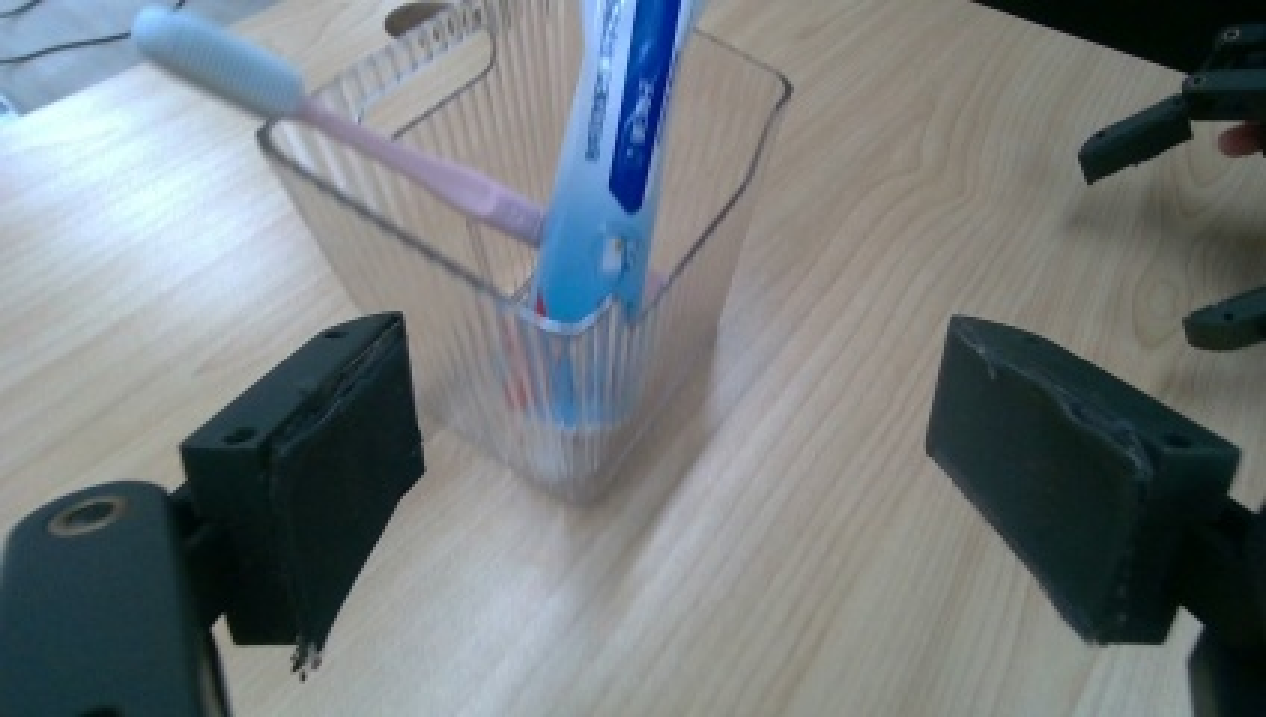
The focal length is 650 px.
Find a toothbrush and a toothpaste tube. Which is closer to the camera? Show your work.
Toothbrush: pixel (207, 55), depth ~ 13.7 cm
Toothpaste tube: pixel (598, 222), depth ~ 16.8 cm
Comparison: 13.7 < 16.8
Closer to the camera: toothbrush
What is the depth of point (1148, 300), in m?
0.278
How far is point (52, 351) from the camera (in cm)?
24.5
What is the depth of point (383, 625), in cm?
19.4
